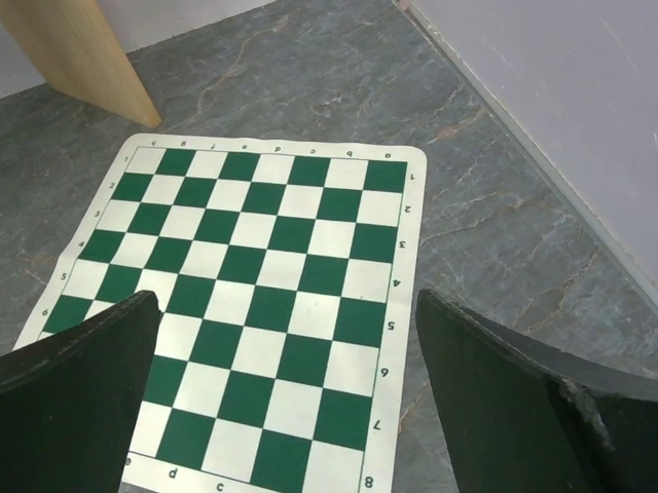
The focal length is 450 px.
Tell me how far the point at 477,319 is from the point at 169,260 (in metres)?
0.340

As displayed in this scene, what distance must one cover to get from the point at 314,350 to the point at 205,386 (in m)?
0.089

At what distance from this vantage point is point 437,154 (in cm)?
43.4

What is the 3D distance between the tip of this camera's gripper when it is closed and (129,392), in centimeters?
5.6

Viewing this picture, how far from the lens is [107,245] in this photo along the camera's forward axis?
0.416 m

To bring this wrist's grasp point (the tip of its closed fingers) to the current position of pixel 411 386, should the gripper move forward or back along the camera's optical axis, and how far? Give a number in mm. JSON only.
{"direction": "forward", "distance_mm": 176}

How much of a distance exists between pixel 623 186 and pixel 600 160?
2.8cm

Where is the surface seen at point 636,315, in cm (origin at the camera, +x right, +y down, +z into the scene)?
(22.2, 5.0, 33.9)

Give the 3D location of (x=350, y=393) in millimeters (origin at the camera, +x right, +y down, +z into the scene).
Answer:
(15, 108, 325)

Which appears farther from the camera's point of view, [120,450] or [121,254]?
[121,254]

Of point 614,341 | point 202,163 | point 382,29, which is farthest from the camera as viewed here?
point 382,29

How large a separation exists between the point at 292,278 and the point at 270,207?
8.0 cm

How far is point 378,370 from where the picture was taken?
0.333 m

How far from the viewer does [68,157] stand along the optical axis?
49.0 cm

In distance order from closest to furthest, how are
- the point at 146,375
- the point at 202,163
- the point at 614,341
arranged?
the point at 146,375 < the point at 614,341 < the point at 202,163

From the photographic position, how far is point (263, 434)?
0.315m

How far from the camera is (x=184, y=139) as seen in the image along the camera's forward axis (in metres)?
0.481

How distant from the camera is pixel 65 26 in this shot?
0.423 meters

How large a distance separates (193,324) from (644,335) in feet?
1.108

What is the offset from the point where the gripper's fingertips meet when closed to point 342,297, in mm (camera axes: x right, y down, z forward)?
(25, 24, 216)

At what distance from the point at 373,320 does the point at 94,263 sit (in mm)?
269

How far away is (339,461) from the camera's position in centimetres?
30.3

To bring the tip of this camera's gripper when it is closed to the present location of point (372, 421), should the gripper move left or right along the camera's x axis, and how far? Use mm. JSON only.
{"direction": "right", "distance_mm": 44}

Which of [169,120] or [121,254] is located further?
[169,120]

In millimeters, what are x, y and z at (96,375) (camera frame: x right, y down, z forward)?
(-54, 30, 98)

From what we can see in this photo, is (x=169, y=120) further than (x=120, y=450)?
Yes

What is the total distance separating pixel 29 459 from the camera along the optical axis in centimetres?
7.3
